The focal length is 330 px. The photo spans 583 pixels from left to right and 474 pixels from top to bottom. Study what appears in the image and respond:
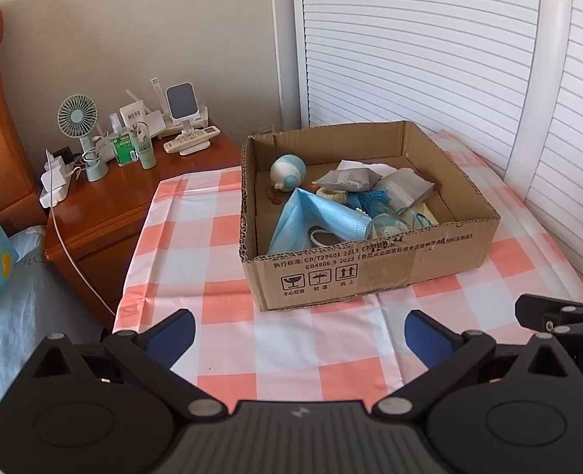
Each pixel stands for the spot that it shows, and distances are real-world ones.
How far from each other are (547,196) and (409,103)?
1.181ft

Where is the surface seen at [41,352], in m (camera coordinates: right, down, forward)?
(-0.071, 0.032, 0.067)

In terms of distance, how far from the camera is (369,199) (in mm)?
375

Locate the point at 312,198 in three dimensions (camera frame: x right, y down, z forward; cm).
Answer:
(2.1, -3.9, 32.8)

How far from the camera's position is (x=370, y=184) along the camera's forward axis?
38.9 cm

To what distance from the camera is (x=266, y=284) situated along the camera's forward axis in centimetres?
27.5

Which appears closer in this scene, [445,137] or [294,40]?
[445,137]

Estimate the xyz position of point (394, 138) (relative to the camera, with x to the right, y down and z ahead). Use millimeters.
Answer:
(156, -150, 459)

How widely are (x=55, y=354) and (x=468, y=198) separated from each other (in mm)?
368

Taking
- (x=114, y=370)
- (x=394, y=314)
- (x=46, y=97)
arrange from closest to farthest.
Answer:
(x=114, y=370)
(x=394, y=314)
(x=46, y=97)

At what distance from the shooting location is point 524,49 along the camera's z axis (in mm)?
334

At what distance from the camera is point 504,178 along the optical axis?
0.44 metres

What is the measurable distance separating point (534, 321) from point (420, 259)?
0.529 feet

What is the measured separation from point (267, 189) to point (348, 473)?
0.41 metres

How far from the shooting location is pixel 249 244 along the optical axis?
0.29m

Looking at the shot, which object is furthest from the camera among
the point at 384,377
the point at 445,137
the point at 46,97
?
the point at 46,97

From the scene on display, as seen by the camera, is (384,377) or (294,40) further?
(294,40)

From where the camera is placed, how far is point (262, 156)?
454 millimetres

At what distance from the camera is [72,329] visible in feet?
1.68

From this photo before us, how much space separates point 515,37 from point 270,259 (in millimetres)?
493

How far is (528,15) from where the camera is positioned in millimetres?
293

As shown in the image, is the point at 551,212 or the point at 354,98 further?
the point at 354,98
